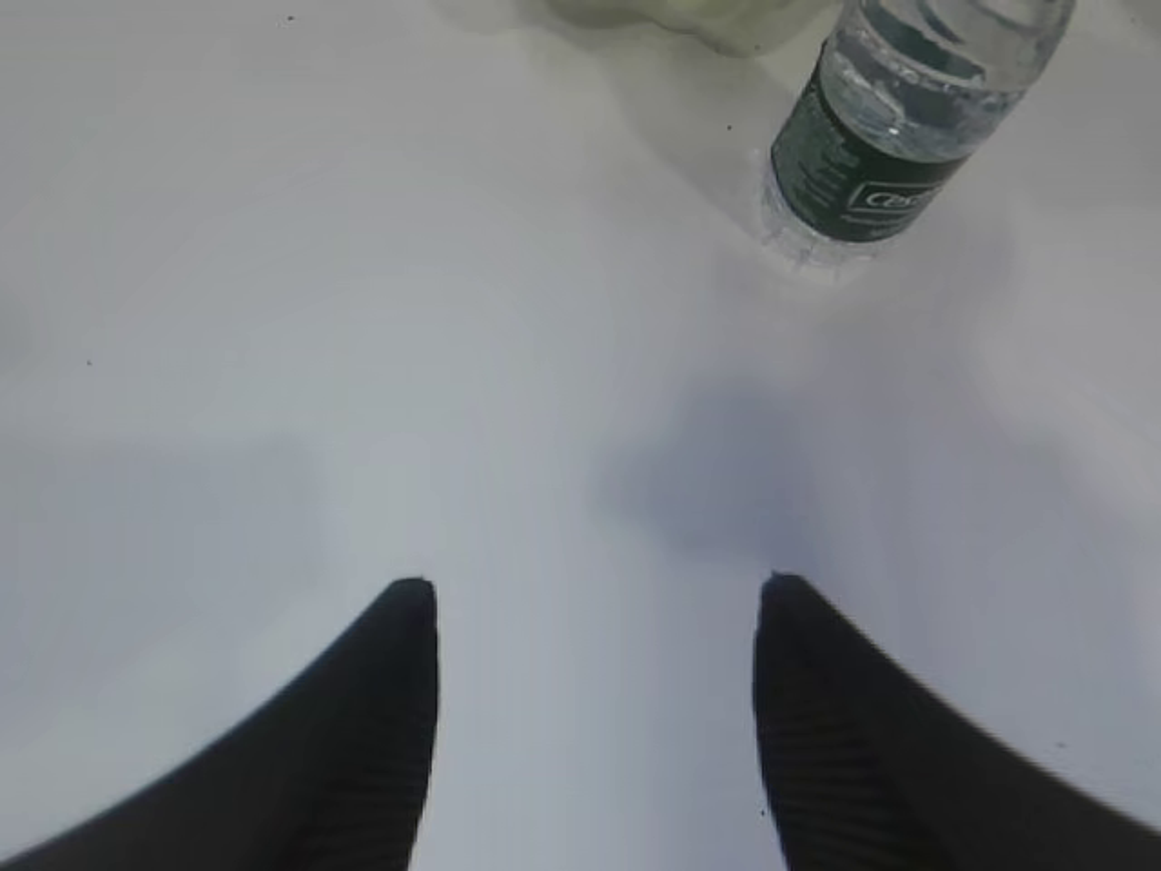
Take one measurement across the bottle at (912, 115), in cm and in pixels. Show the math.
True size ≈ 5.6 cm
Edges: (826, 42), (963, 158)
Size in pixels = √((963 - 826)² + (158 - 42)²) = 180 px
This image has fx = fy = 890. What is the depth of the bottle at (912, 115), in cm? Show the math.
Depth = focal length · true size / size in pixels = 890 · 5.6 / 180 = 27.7 cm
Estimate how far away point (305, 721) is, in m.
0.083
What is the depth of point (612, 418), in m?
0.330
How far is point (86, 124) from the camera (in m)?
0.349
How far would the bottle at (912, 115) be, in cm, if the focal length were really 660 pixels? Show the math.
Depth = focal length · true size / size in pixels = 660 · 5.6 / 180 = 20.5 cm
